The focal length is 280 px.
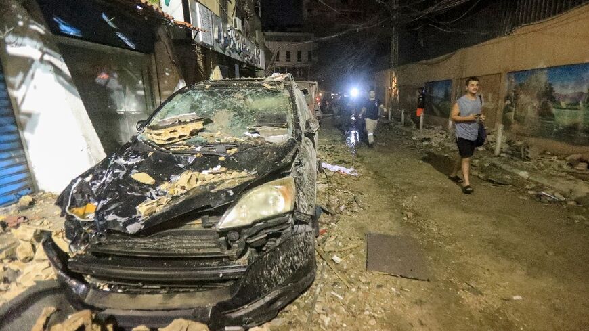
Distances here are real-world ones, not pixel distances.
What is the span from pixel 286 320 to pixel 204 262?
875mm

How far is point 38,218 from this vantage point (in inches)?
145

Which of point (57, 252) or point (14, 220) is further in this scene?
point (14, 220)

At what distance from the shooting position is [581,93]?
5852 millimetres

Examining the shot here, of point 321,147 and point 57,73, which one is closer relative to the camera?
point 57,73

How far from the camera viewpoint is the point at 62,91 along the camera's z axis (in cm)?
423

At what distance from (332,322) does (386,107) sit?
17.9 metres

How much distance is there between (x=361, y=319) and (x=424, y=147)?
738cm

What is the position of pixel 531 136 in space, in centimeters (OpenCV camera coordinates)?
(615, -76, 719)

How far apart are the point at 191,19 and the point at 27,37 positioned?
527 centimetres

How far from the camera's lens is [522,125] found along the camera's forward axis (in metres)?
7.48

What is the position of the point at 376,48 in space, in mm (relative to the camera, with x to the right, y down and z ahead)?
(7344, -10544, 24891)

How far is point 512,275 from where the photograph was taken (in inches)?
100

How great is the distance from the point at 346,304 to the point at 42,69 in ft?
17.3

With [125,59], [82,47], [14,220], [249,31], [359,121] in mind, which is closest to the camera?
[14,220]

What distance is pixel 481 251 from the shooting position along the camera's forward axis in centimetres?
294

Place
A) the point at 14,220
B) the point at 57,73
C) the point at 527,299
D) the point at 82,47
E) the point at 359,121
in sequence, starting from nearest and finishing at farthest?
the point at 527,299 → the point at 14,220 → the point at 57,73 → the point at 82,47 → the point at 359,121

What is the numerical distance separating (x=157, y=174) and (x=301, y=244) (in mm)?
1289

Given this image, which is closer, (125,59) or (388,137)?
(125,59)

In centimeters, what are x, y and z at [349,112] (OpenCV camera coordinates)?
(230, -220, 1152)

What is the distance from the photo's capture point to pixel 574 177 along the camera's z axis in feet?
16.6

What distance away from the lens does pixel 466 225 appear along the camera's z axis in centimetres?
348

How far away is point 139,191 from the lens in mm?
2027
